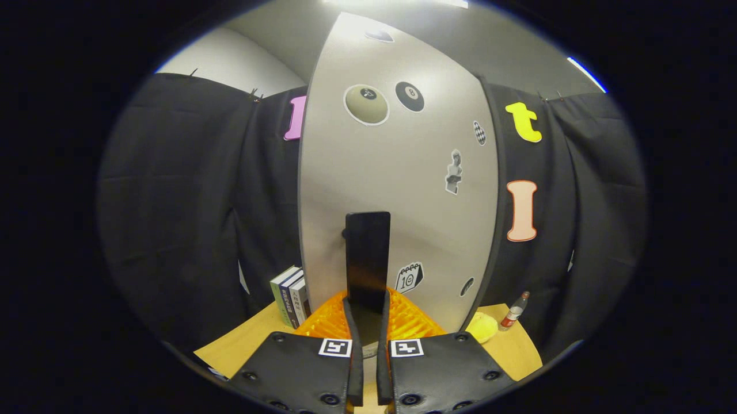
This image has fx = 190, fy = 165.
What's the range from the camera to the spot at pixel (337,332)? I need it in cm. Around 8.4 centimetres.
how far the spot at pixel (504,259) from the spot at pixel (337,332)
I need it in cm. approx 79.7 centimetres
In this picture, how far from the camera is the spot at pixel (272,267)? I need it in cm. Close to 78.8 centimetres.
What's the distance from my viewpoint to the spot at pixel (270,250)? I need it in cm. The depth is 77.7 centimetres.
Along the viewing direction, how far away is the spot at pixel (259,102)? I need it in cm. Approximately 69.0 centimetres.
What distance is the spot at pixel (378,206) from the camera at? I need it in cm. 15.9 centimetres.
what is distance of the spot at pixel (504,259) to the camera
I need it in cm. Roughly 62.7 centimetres.
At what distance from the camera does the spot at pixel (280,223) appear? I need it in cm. The depth is 75.5 centimetres.
